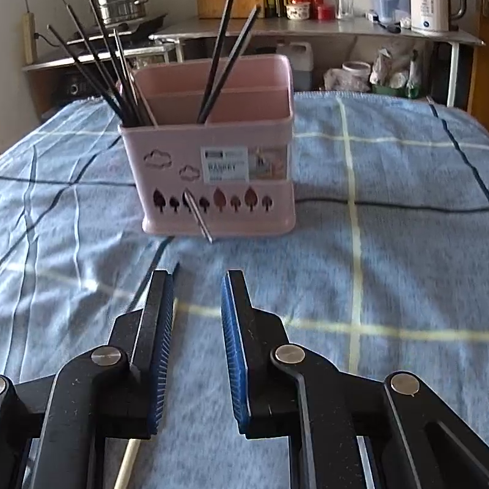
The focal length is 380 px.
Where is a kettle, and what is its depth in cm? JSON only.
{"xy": [432, 13], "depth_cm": 94.3}
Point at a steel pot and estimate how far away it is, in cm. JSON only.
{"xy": [123, 0], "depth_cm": 140.6}
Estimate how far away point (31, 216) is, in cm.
41.1
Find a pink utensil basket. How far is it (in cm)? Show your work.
Location: (235, 160)
Edge pixels: (127, 151), (292, 143)
Size in the image = sqrt((292 - 127)^2 + (151 - 143)^2) = 165 px
True size ≈ 13.8 cm
Depth = focal length * true size / size in the image = 380 * 13.8 / 165 = 31.8 cm
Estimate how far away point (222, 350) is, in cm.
23.9
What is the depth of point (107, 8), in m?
1.423
